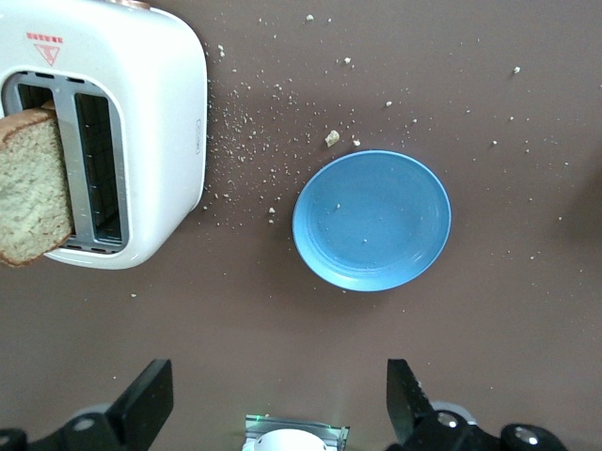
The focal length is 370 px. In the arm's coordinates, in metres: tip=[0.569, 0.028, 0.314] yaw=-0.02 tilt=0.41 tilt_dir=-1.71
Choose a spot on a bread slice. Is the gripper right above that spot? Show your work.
Bread slice: pixel (36, 221)
Where the gripper would land: (307, 155)
Offset right in the picture ≈ -0.207 m
Offset up in the picture ≈ 0.008 m (measured parallel to the ground, though from here the point appears below the landing spot)
Picture right, in the arm's axes = (cos(yaw), sin(yaw)) = (cos(-0.02), sin(-0.02)) = (1.000, -0.020)
Picture up, in the arm's axes = (-sin(yaw), cos(yaw)) = (0.020, 1.000)
Move = offset right * picture right + offset up * picture up = -0.207 * (1.000, -0.020) + 0.008 * (0.020, 1.000) = (-0.207, 0.012) m
Goal = tip + move = (0.569, 0.028) + (-0.207, 0.012) = (0.362, 0.040) m
Length of the move = sqrt((-0.207)^2 + 0.012^2) = 0.207 m
Lined up (within 0.02 m)? 0.207 >= 0.02, so no
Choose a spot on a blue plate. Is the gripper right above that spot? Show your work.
Blue plate: pixel (372, 215)
Where the gripper would land: (307, 155)
Offset right in the picture ≈ 0.084 m
Offset up in the picture ≈ -0.078 m
Picture right, in the arm's axes = (cos(yaw), sin(yaw)) = (cos(-0.02), sin(-0.02)) = (1.000, -0.020)
Picture up, in the arm's axes = (-sin(yaw), cos(yaw)) = (0.020, 1.000)
Move = offset right * picture right + offset up * picture up = 0.084 * (1.000, -0.020) + (-0.078) * (0.020, 1.000) = (0.082, -0.080) m
Goal = tip + move = (0.569, 0.028) + (0.082, -0.080) = (0.651, -0.052) m
Length of the move = sqrt(0.082^2 + (-0.080)^2) = 0.115 m
Lined up (within 0.02 m)? 0.115 >= 0.02, so no
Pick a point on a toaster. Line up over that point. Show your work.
Toaster: pixel (119, 65)
Where the gripper would land: (307, 155)
Offset right in the picture ≈ -0.125 m
Offset up in the picture ≈ 0.117 m
Picture right, in the arm's axes = (cos(yaw), sin(yaw)) = (cos(-0.02), sin(-0.02)) = (1.000, -0.020)
Picture up, in the arm's axes = (-sin(yaw), cos(yaw)) = (0.020, 1.000)
Move = offset right * picture right + offset up * picture up = -0.125 * (1.000, -0.020) + 0.117 * (0.020, 1.000) = (-0.123, 0.120) m
Goal = tip + move = (0.569, 0.028) + (-0.123, 0.120) = (0.446, 0.148) m
Length of the move = sqrt((-0.123)^2 + 0.120^2) = 0.172 m
Lined up before the move (within 0.02 m)? 0.172 >= 0.02, so no
